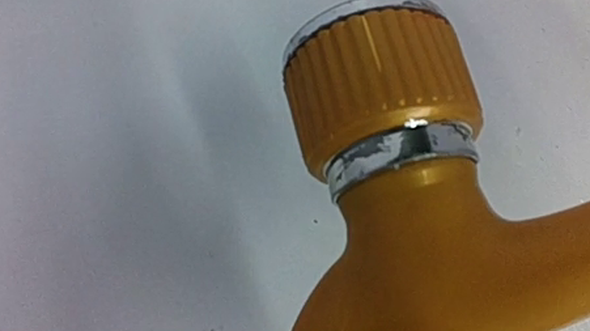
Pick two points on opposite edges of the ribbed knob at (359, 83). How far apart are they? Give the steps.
True size: about 3.6 cm
Edges: (289, 104), (462, 53)
Size in pixels = sqrt((462 - 289)^2 + (104 - 53)^2) = 180 px
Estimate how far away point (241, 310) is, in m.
0.23
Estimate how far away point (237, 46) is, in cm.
27.9
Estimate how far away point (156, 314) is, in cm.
22.0
